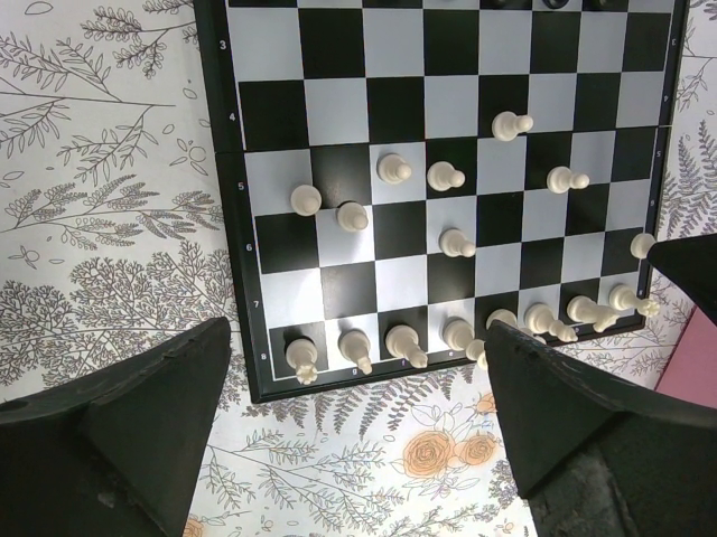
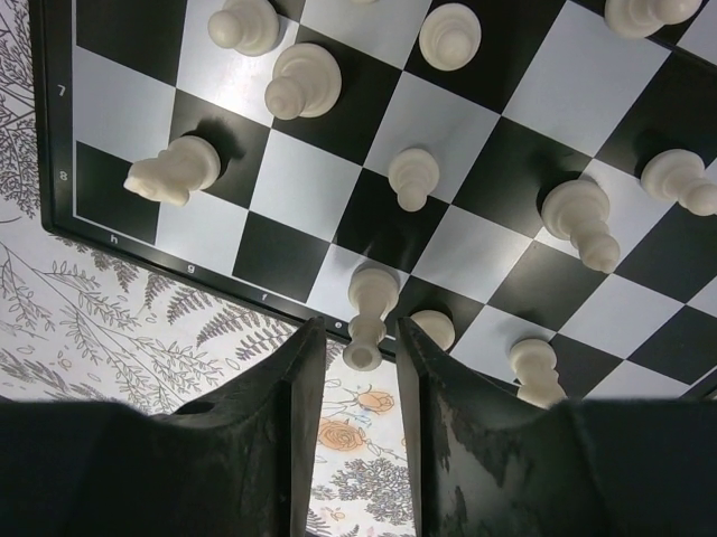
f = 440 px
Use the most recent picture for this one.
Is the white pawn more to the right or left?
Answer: right
